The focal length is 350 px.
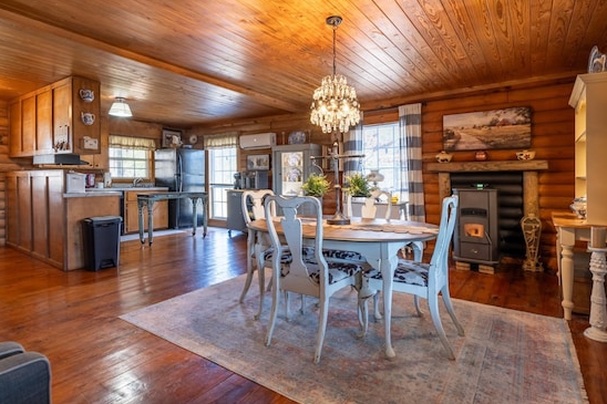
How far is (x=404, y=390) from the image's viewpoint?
180cm

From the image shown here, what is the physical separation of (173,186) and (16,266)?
3.28 metres

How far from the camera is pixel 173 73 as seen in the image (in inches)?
151

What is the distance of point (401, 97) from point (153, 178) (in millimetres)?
5373

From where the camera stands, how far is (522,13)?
267 cm

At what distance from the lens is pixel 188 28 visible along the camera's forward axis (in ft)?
9.29

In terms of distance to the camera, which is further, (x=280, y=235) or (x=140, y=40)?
(x=140, y=40)

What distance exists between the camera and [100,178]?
6461 millimetres

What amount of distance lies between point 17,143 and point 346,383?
5.96m

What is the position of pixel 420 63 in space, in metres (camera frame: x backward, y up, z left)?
(-3.75, 1.48, -1.25)

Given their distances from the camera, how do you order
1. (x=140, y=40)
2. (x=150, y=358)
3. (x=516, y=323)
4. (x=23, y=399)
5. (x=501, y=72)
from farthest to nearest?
(x=501, y=72) > (x=140, y=40) > (x=516, y=323) > (x=150, y=358) > (x=23, y=399)

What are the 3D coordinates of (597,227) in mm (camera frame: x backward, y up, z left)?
(-2499, -181, -2079)

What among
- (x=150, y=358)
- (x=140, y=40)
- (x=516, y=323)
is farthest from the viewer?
(x=140, y=40)

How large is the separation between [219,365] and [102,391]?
23.8 inches

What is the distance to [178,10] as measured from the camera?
253 centimetres

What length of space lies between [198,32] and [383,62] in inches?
74.7

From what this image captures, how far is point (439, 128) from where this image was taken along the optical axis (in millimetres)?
4945

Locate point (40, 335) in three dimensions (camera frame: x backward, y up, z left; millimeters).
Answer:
(-2367, -929, 1825)

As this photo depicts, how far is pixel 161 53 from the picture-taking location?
134 inches

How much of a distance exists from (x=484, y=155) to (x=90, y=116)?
197 inches

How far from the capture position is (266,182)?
670 cm

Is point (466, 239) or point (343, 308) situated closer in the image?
point (343, 308)
